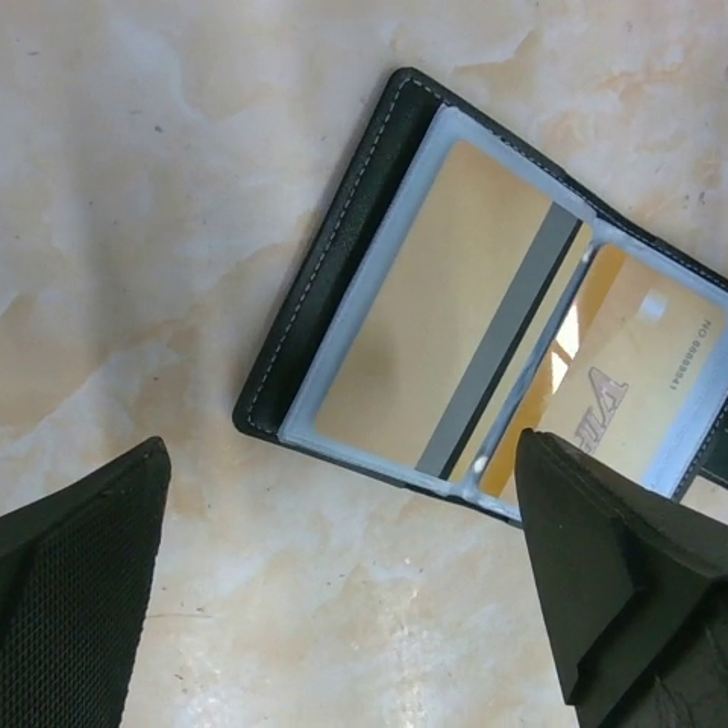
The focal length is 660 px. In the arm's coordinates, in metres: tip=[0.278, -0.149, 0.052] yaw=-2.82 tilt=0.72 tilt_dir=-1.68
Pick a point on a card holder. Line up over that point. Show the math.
Card holder: pixel (414, 99)
Spot straight below the gripper: (307, 407)
Gap right in the image ~ 0.028 m
Gap up in the image ~ 0.081 m
Image right, in the arm's axes = (cos(yaw), sin(yaw)) = (cos(-2.82), sin(-2.82)) = (-0.949, -0.316)
Image up, in the arm's axes = (-sin(yaw), cos(yaw)) = (0.316, -0.949)
Move = gap right * image right + gap up * image up = 0.028 * (-0.949, -0.316) + 0.081 * (0.316, -0.949) = (-0.001, -0.086) m
Target = tip + move = (0.278, -0.149) + (-0.001, -0.086) = (0.277, -0.235) m
Distance to move = sqrt((-0.001)**2 + (-0.086)**2) = 0.086 m
Lined up to begin with (within 0.02 m)? 0.086 >= 0.02, so no
